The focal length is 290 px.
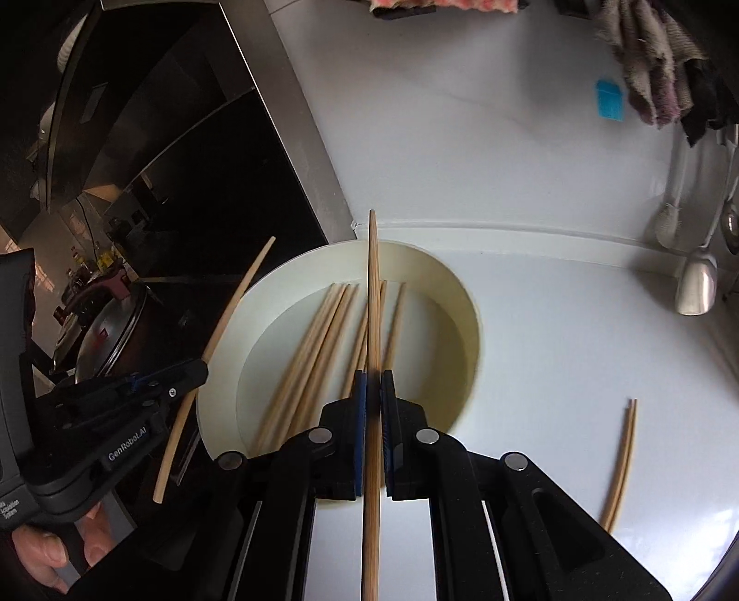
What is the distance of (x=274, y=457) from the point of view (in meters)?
0.07

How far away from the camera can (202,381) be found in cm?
16.0

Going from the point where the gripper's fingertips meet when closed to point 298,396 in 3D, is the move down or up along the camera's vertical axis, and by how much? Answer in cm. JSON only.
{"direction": "down", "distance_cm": 4.8}

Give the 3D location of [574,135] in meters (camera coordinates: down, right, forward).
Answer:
(-0.195, 0.226, 0.205)

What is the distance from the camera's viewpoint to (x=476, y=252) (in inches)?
14.75

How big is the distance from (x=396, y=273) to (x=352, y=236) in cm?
13.3

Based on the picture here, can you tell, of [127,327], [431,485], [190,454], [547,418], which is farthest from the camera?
[190,454]

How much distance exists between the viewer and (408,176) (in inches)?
13.19

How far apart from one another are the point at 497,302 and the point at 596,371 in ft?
0.48

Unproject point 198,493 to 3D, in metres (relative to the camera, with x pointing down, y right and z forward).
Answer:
(0.047, -0.044, 0.052)

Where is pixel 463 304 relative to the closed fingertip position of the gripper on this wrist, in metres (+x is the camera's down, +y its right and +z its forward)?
(-0.044, 0.083, 0.115)

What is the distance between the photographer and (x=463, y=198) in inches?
13.10

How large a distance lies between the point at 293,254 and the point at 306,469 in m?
0.37

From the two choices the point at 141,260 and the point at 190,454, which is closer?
the point at 190,454

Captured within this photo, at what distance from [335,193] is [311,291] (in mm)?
140

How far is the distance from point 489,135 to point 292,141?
224 mm

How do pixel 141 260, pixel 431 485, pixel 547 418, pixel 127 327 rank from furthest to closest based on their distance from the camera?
1. pixel 141 260
2. pixel 127 327
3. pixel 547 418
4. pixel 431 485

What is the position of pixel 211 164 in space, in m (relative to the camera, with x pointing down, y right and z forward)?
(-0.202, -0.216, 0.306)

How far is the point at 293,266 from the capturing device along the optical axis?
0.34 meters

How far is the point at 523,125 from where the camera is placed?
0.744 ft

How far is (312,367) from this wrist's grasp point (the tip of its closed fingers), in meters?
0.17

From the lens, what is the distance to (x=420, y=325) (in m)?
0.29

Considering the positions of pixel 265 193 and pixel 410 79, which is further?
pixel 265 193

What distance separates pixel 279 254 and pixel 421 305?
0.775ft

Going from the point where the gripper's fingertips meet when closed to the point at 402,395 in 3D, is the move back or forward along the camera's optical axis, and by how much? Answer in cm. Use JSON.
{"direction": "forward", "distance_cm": 12.0}

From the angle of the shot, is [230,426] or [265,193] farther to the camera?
[265,193]

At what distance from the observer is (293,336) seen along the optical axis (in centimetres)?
33.3
